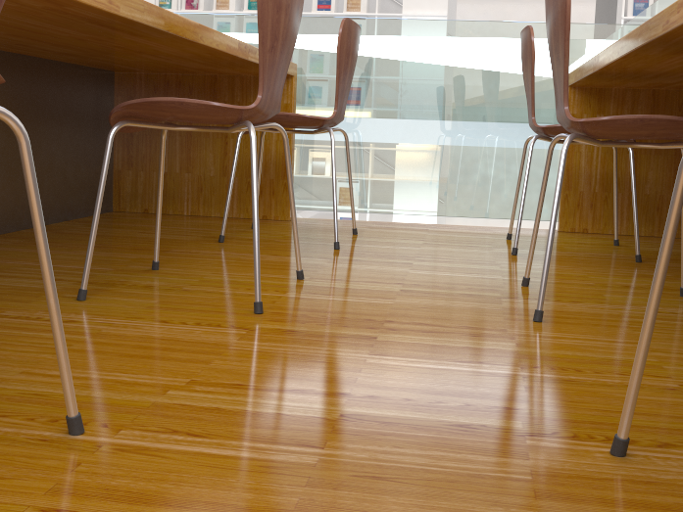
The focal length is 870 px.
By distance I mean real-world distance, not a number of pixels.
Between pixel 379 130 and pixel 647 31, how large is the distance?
1691mm

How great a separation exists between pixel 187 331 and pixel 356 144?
6.73ft

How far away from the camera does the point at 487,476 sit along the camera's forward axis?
3.00 feet

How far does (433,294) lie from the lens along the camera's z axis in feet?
6.36

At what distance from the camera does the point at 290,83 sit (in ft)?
10.8

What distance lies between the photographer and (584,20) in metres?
12.7

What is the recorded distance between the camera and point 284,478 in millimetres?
885

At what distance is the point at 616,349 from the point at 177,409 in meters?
0.79

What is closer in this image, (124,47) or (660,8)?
(124,47)

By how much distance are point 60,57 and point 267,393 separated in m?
1.96

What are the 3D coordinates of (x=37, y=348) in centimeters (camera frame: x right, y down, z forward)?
(-47, 14, 134)

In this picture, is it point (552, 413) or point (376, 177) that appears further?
point (376, 177)

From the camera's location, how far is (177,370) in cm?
125

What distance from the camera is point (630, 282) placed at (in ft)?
7.27

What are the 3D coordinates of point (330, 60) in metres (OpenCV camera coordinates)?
(-0.04, -0.77, 3.40)

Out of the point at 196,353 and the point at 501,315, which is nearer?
the point at 196,353

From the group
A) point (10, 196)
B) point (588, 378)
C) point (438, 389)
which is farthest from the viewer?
point (10, 196)

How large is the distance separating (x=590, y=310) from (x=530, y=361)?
1.61 feet

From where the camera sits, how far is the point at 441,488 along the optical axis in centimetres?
88

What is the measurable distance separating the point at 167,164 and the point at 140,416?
246 cm

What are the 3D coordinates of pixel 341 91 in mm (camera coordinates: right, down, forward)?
(0, -511, 2681)

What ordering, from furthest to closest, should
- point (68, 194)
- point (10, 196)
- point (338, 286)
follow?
point (68, 194) > point (10, 196) > point (338, 286)

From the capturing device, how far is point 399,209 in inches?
136
